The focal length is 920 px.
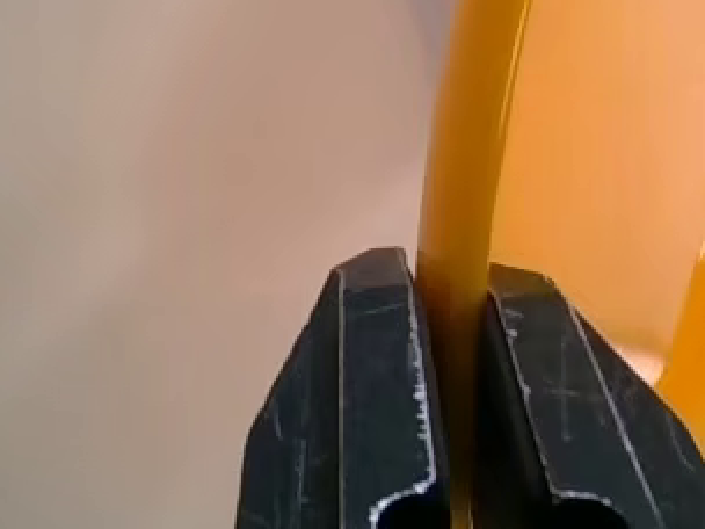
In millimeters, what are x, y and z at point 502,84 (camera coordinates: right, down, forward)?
(14, -17, 84)

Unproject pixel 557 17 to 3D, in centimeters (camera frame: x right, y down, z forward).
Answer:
(3.5, -4.2, 15.6)

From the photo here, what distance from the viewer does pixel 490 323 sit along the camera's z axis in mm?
84

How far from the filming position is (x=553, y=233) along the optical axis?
0.544 ft

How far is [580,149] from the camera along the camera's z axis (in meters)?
0.17

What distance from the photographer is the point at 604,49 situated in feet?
0.56

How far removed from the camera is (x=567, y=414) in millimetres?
73

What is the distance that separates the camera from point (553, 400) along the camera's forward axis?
0.07 m

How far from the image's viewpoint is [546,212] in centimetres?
16.2

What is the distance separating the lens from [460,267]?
0.09 m

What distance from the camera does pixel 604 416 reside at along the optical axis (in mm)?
73

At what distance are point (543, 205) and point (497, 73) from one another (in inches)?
3.20

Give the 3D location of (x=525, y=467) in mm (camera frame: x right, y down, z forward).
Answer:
(13, 16, 70)
